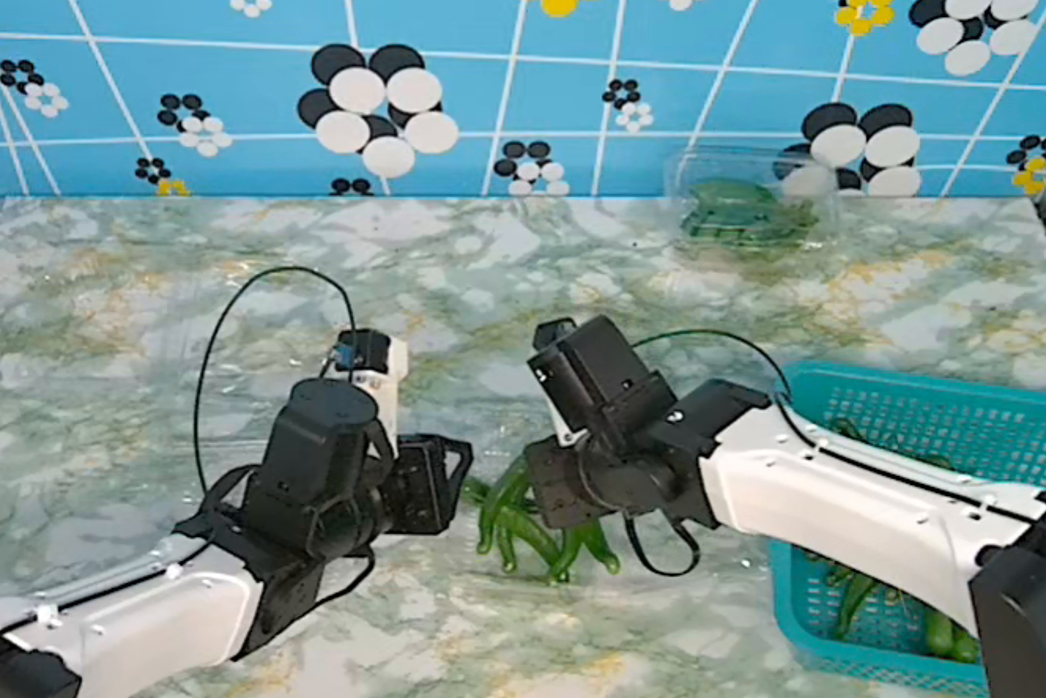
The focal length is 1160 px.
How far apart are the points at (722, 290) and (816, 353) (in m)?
0.111
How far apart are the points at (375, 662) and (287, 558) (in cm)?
27.0
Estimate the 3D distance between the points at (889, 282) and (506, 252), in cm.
38.4
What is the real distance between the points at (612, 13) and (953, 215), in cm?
44.2
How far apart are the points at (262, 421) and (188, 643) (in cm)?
46.1
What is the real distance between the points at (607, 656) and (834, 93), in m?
0.608
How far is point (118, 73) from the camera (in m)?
1.149
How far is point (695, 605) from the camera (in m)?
0.947
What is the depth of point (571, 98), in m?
1.171
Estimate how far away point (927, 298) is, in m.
1.155
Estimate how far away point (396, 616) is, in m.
0.942
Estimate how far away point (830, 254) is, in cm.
115.7
